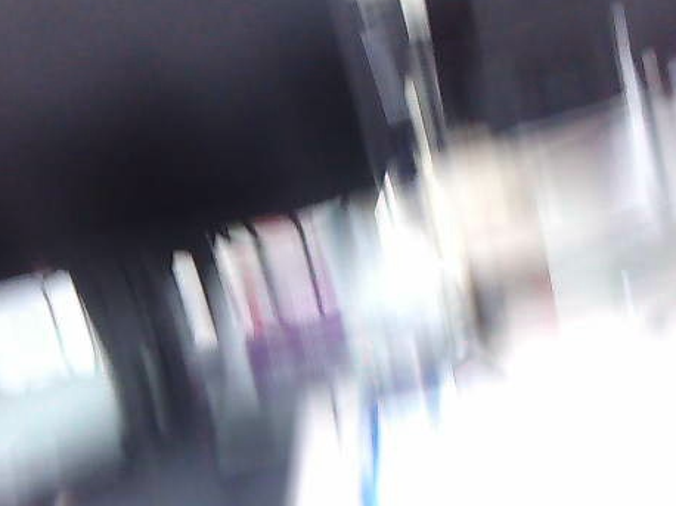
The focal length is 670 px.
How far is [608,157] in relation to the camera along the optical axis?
83.3cm

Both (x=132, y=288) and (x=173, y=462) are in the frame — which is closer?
(x=132, y=288)

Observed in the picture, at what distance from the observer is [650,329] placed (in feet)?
2.40

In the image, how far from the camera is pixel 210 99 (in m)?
0.53

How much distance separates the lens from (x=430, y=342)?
0.78 metres

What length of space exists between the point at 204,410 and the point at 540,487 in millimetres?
350

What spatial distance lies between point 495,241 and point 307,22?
43.7 centimetres

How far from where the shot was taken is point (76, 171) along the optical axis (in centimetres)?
54.8

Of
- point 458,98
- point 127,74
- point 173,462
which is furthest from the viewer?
point 458,98

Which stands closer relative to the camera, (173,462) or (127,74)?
(127,74)

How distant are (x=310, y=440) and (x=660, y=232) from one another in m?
0.45

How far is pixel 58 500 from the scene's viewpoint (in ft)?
2.35

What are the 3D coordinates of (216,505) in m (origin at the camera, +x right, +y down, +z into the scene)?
(-0.115, 0.240, 0.631)

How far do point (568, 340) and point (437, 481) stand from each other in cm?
28.1

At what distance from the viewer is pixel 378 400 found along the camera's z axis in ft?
2.34

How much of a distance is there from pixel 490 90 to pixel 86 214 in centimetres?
50.1

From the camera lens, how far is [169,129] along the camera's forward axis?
0.54 meters

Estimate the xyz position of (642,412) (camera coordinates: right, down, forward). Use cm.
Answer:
(27.6, 14.5, 60.6)

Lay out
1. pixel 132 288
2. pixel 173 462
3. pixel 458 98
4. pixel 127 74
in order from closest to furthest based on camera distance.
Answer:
pixel 127 74, pixel 132 288, pixel 173 462, pixel 458 98

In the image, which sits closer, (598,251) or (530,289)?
(598,251)

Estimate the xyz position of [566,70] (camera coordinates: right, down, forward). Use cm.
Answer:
(27.3, -21.9, 81.1)

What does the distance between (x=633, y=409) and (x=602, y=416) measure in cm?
3.8

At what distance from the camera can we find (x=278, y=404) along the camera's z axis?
77.3 cm
